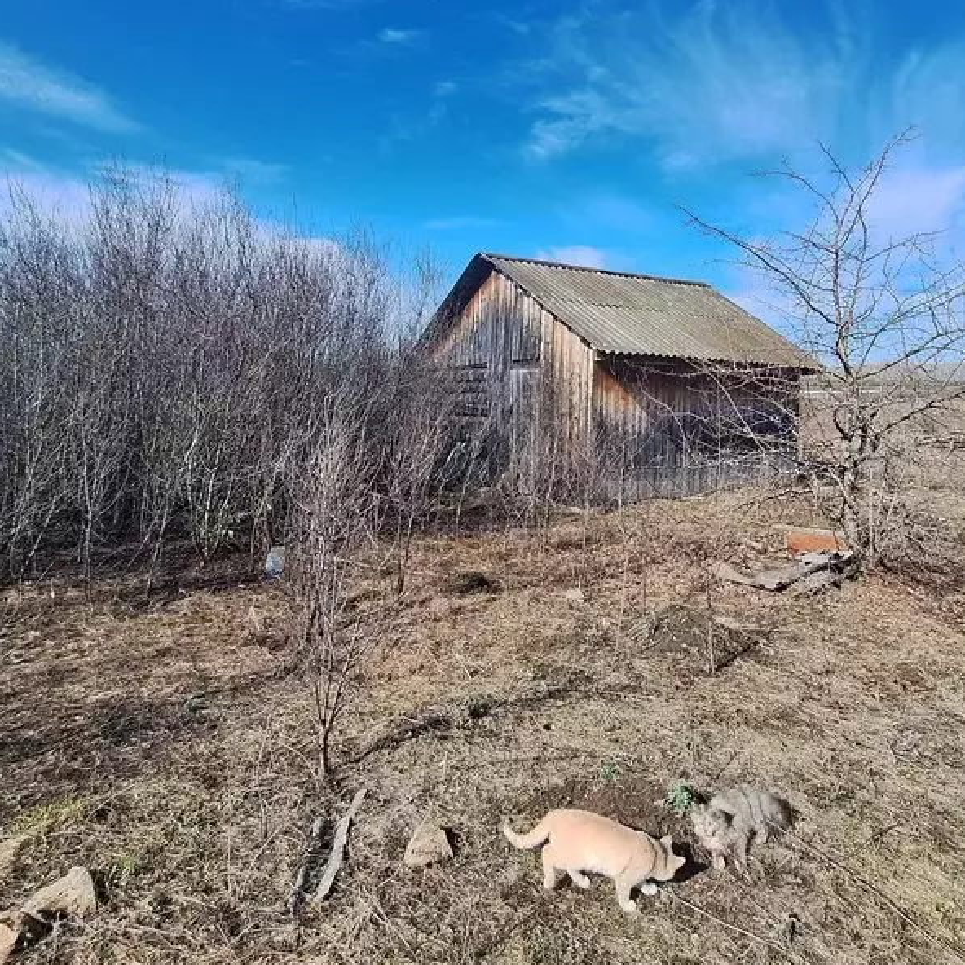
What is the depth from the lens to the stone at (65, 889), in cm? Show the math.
Edge pixels: (24, 913), (90, 870)
Real size across the line of sight ≈ 29.3 cm
Size in the image = √((90 - 24)² + (913 - 870)²) = 79 px
Focal length ≈ 690 px
Depth = focal length · real size / size in the image = 690 · 29.3 / 79 = 255.9 cm
